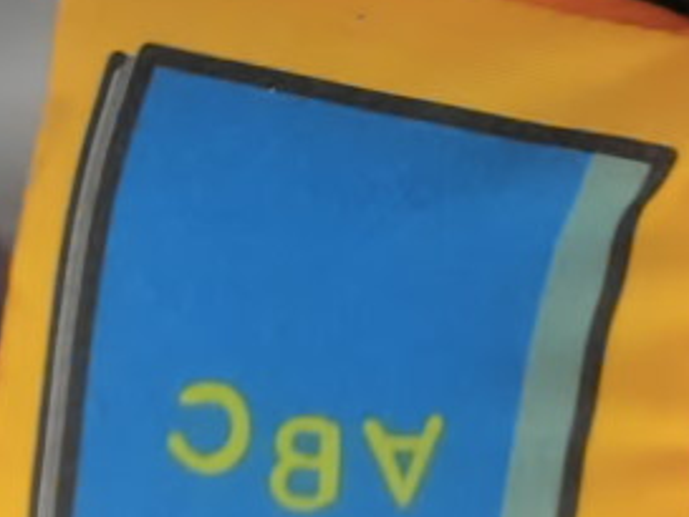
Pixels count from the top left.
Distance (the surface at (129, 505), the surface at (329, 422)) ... 2.2 cm
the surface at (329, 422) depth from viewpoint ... 12.5 cm
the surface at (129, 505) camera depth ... 12.7 cm
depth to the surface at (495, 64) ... 12.1 cm
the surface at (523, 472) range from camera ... 12.4 cm
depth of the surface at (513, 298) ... 12.3 cm
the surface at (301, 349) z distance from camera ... 12.4 cm
